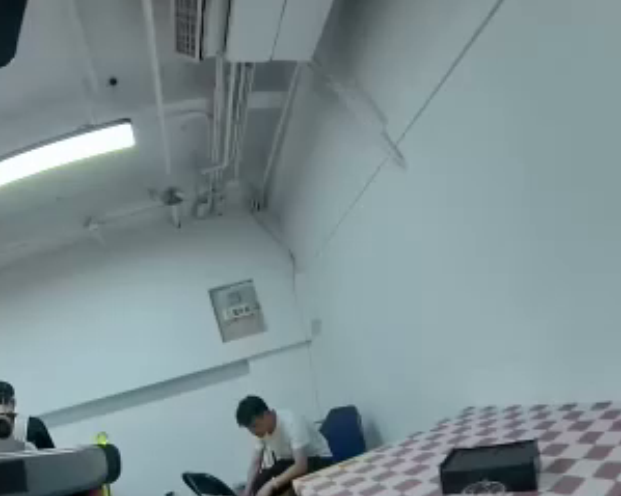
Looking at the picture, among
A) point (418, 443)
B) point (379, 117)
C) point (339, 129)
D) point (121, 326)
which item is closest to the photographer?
point (418, 443)

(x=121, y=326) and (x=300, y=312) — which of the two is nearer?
(x=121, y=326)

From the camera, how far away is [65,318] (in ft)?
8.016

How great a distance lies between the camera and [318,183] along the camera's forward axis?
259.0 centimetres

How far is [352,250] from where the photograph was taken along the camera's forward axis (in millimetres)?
2351

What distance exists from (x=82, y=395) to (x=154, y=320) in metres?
1.029

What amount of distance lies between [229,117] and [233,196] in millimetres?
1089

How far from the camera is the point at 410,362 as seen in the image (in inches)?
73.87

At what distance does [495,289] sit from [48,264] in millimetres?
3696

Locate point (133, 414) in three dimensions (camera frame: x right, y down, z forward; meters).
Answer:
(-1.614, 1.466, 2.294)

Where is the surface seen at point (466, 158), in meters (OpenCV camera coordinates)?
(0.660, -0.400, 1.383)

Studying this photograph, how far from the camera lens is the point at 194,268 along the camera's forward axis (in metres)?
3.079

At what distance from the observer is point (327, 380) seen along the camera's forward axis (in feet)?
9.601

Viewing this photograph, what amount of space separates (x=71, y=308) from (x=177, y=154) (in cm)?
181.0

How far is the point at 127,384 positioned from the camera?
7.777ft

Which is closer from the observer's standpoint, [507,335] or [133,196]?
[507,335]

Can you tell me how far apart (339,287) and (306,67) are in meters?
1.639

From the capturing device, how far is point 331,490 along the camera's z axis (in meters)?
0.855

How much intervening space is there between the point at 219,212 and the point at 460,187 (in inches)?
100.88

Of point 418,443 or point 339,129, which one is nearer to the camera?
point 418,443

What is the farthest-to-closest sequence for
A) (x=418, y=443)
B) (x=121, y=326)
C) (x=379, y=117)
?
(x=121, y=326) > (x=379, y=117) > (x=418, y=443)

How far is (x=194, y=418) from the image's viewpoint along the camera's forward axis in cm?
246.2

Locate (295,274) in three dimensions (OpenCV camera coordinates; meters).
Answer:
(-0.147, 0.275, 3.343)
